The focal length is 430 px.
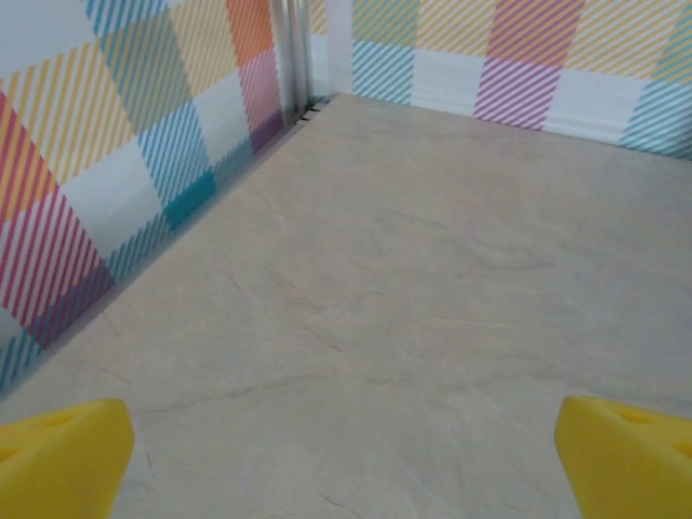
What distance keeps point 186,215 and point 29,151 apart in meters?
0.196

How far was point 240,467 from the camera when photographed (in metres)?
0.258

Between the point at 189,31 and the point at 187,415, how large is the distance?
1.199 ft

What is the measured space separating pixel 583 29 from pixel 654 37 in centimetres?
6.7

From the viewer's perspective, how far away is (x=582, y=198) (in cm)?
43.5

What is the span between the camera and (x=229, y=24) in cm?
47.4

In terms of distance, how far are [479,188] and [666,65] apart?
0.759 ft

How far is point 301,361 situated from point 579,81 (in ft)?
1.463

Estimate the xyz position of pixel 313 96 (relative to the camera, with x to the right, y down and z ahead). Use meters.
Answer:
(-0.041, -0.249, 0.641)

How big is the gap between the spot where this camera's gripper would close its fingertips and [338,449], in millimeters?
191

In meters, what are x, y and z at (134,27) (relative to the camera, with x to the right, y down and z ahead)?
(-0.178, -0.203, 0.365)

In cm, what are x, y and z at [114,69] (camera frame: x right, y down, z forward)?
(-19.2, -16.3, 35.8)

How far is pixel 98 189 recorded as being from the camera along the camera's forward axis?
37.9 centimetres

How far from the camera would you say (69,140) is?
0.341m

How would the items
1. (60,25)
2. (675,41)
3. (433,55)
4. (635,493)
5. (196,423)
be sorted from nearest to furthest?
1. (635,493)
2. (196,423)
3. (60,25)
4. (675,41)
5. (433,55)

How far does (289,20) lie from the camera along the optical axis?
0.555 meters

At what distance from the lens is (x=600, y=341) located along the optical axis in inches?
12.42

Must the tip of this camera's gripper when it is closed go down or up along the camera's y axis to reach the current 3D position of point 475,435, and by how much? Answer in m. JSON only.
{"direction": "down", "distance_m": 0.076}

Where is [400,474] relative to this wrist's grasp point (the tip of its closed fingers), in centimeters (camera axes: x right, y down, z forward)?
(3.6, 9.3, 16.1)

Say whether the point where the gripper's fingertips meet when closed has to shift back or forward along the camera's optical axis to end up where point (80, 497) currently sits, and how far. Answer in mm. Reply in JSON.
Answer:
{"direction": "back", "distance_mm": 17}

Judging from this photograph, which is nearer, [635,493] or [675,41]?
[635,493]

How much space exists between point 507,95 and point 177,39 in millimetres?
384

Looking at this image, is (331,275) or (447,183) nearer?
(331,275)

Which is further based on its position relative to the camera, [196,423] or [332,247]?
[332,247]

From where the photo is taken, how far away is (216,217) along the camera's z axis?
1.394 feet

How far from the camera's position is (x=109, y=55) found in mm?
350

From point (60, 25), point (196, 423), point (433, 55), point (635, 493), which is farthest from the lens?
point (433, 55)
